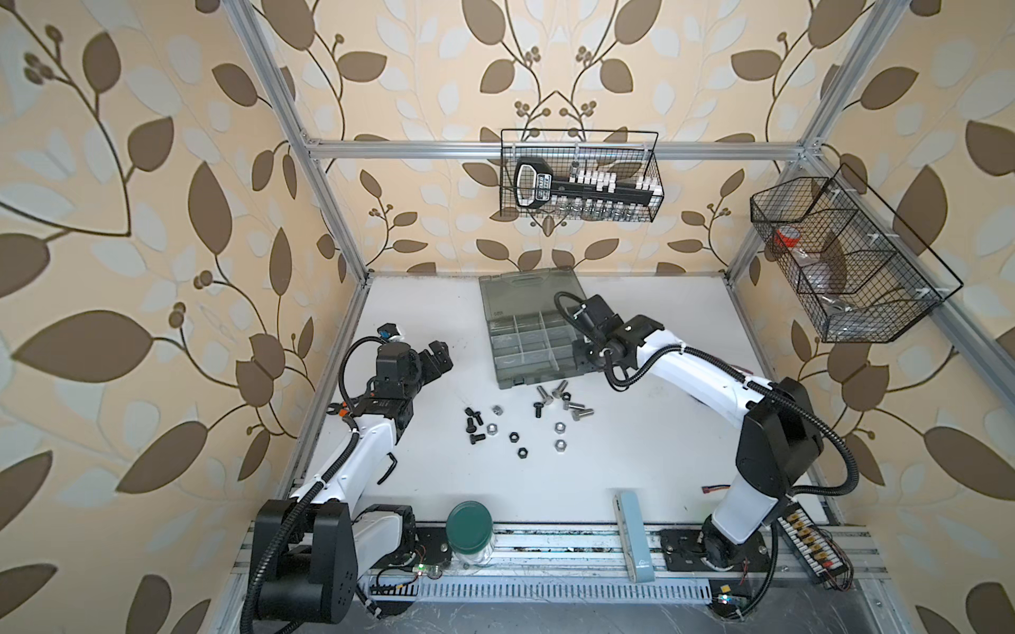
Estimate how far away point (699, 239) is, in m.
1.16
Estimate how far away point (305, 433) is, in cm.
96.0
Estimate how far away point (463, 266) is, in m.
1.25
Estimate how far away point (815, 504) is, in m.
0.81
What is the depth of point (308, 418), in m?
0.99
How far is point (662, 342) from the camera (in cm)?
59.0
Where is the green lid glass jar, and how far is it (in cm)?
(469, 527), 68.6 cm
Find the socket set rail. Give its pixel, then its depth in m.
(579, 194), 0.858 m
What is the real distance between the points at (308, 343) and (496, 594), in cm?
72.9
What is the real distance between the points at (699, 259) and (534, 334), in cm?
58.7
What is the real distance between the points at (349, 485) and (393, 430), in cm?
13.0
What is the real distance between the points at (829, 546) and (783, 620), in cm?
16.9
